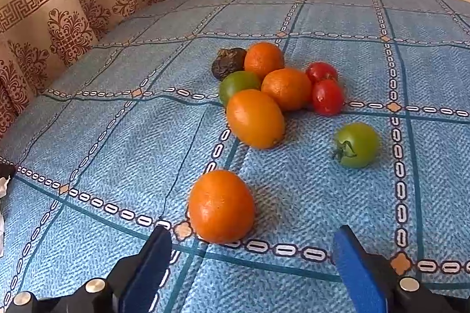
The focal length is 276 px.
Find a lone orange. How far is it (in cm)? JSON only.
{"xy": [221, 206], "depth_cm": 13.7}
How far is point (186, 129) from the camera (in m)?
0.226
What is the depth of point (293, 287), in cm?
12.8
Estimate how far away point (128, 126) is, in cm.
23.1
